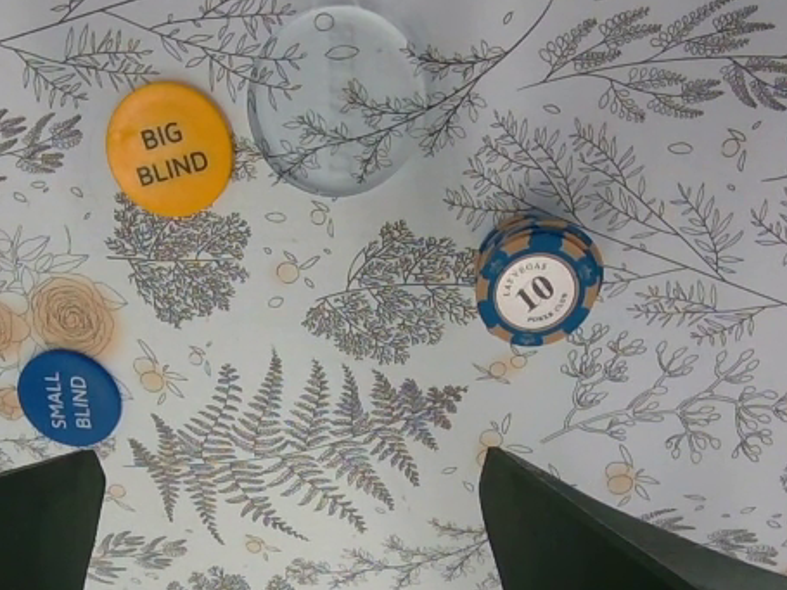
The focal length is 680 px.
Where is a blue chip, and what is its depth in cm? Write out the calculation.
Location: (68, 393)
Endpoints: (21, 373), (117, 421)
Apparent span = √((117 - 21)² + (421 - 373)²) = 107 px
True span ≈ 4.9 cm
Distance = focal length · true span / apparent span = 680 · 4.9 / 107 = 31.1 cm
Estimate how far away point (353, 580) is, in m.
0.343
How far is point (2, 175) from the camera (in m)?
0.271
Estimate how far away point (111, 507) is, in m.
0.341
